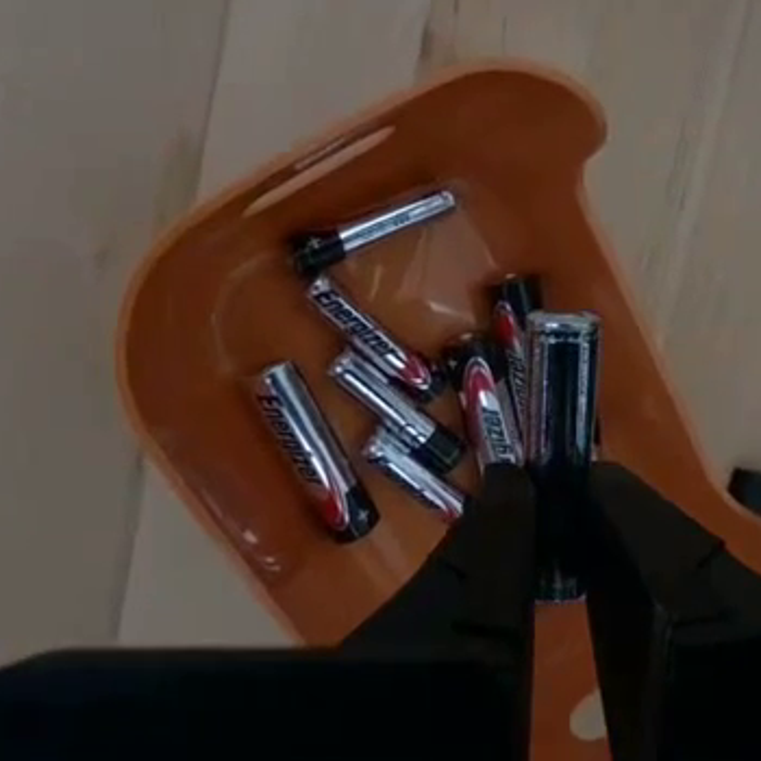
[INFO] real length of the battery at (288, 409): 5 cm.
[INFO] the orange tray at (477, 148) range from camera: 17 cm.
